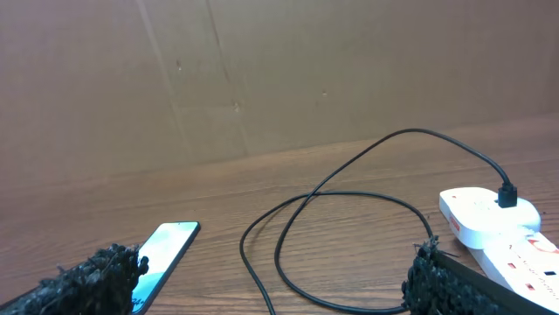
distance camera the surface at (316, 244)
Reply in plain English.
Depth: 14.2 inches.
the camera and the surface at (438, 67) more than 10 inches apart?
Yes
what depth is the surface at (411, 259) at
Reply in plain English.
About 12.2 inches from the camera.
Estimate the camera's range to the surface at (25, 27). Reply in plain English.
About 24.0 inches.
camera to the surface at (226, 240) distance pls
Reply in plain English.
16.0 inches, roughly.
